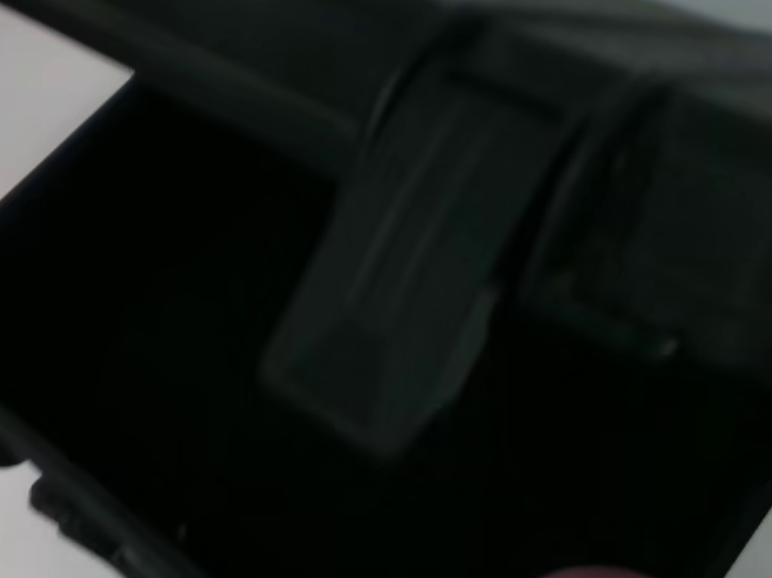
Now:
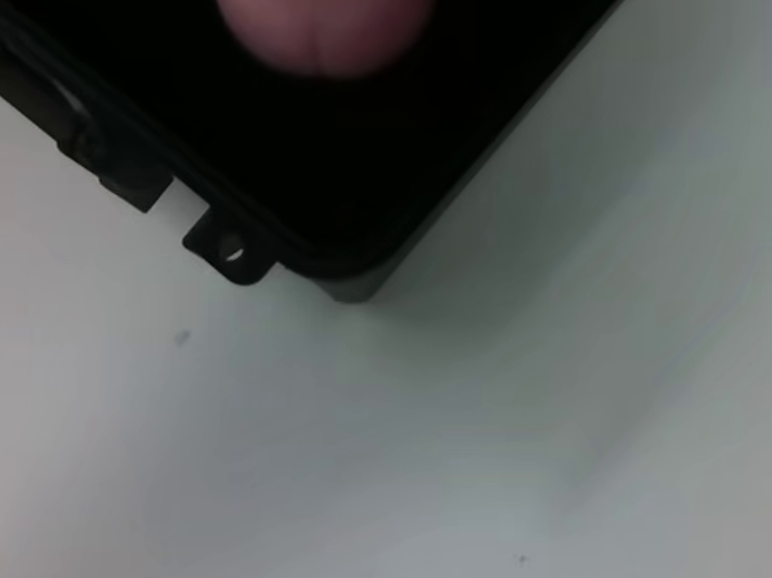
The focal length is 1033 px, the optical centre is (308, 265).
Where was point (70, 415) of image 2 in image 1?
out of view
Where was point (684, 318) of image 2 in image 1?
out of view
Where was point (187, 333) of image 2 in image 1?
out of view
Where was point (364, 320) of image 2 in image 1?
out of view
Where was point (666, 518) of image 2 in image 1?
out of view
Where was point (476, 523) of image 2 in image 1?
out of view
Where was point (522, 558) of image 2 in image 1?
out of view
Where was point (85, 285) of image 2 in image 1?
out of view
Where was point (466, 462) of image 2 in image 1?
out of view
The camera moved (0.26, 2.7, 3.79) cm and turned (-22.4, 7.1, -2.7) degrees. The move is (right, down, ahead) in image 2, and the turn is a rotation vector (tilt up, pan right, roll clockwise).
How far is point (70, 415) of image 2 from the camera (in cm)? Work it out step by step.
Match in image 1: out of view, so can't triangulate
Depth by eye ≈ 32.8 cm
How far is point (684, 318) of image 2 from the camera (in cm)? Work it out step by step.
Match in image 1: out of view, so can't triangulate
Depth by eye ≈ 31.9 cm
